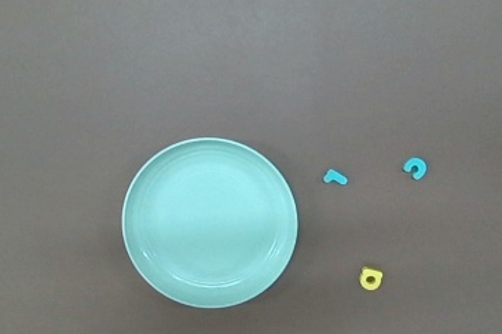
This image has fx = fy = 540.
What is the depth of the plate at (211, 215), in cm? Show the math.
True size ≈ 19.7 cm
Opposite edges: (123, 222), (296, 222)
Size in pixels = 296 - 123 = 173 px
Distance = focal length · true size / size in pixels = 540 · 19.7 / 173 = 61.5 cm
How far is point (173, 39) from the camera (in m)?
0.589
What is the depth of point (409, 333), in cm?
65.6
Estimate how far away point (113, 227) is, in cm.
62.9
